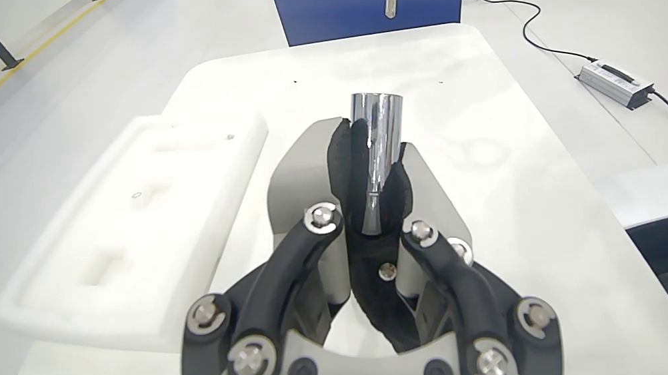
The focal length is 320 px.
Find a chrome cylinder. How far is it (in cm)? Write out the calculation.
Location: (379, 108)
Opposite edges: (376, 93), (376, 234)
Size in the image = 234 - 93 = 141 px
Real size ≈ 5.0 cm
Depth = focal length · real size / size in the image = 320 · 5.0 / 141 = 11.3 cm
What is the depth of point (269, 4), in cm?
255.8
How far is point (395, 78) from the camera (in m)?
0.536
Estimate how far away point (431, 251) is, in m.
0.083
